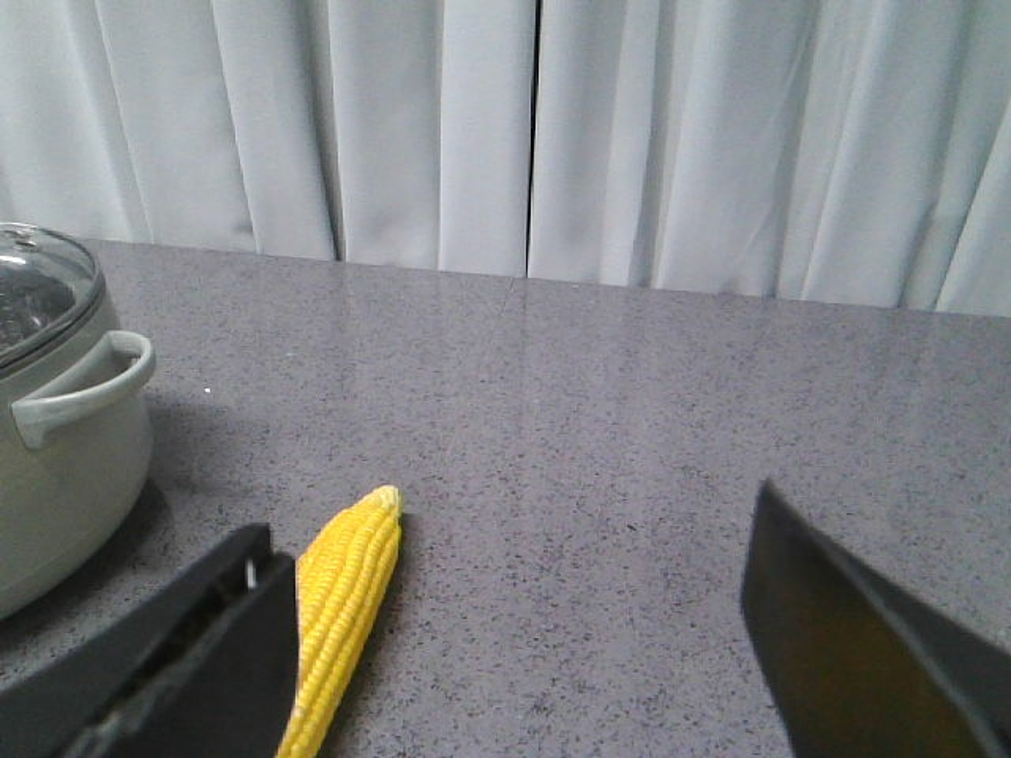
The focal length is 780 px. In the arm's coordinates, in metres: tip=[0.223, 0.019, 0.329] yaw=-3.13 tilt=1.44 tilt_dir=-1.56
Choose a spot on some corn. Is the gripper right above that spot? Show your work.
Corn: pixel (345, 567)
Spot straight below the gripper: below the picture
Gap right in the picture ≈ -0.079 m
Gap up in the picture ≈ 0.189 m
Picture right, in the arm's axes = (cos(yaw), sin(yaw)) = (cos(-3.13), sin(-3.13)) = (-1.000, -0.012)
Picture up, in the arm's axes = (-sin(yaw), cos(yaw)) = (0.012, -1.000)
Move = gap right * picture right + gap up * picture up = -0.079 * (-1.000, -0.012) + 0.189 * (0.012, -1.000) = (0.081, -0.188) m
Target = tip + move = (0.223, 0.019) + (0.081, -0.188) = (0.304, -0.169) m
Length of the move = sqrt(0.081^2 + (-0.188)^2) = 0.205 m
Lined up (within 0.02 m)? 0.205 >= 0.02, so no
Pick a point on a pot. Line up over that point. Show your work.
Pot: pixel (75, 427)
Spot straight below the gripper: below the picture
Gap right in the picture ≈ -0.205 m
Gap up in the picture ≈ 0.222 m
Picture right, in the arm's axes = (cos(yaw), sin(yaw)) = (cos(-3.13), sin(-3.13)) = (-1.000, -0.012)
Picture up, in the arm's axes = (-sin(yaw), cos(yaw)) = (0.012, -1.000)
Move = gap right * picture right + gap up * picture up = -0.205 * (-1.000, -0.012) + 0.222 * (0.012, -1.000) = (0.208, -0.220) m
Target = tip + move = (0.223, 0.019) + (0.208, -0.220) = (0.431, -0.201) m
Length of the move = sqrt(0.208^2 + (-0.220)^2) = 0.303 m
Lined up before moving (within 0.02 m)? 0.303 >= 0.02, so no
